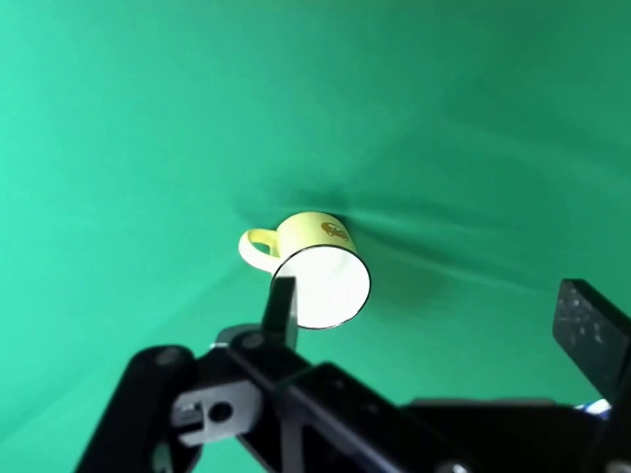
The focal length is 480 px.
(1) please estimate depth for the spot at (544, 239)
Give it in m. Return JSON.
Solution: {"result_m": 0.560}
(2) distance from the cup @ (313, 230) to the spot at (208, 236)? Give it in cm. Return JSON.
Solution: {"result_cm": 11.6}
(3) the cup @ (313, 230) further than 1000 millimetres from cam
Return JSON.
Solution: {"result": false}
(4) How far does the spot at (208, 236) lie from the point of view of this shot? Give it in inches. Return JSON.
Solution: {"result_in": 19.7}
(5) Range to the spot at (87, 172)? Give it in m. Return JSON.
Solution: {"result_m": 0.452}
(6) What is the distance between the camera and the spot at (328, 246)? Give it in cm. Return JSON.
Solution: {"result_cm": 43.4}
